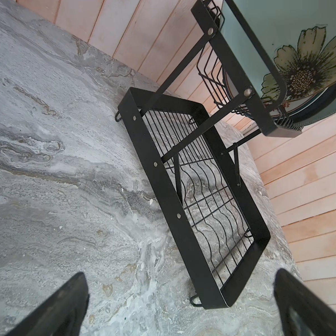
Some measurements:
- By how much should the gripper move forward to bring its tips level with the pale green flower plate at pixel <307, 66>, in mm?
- 236 millimetres.
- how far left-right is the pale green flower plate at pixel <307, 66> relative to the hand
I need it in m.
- 0.183 metres right.
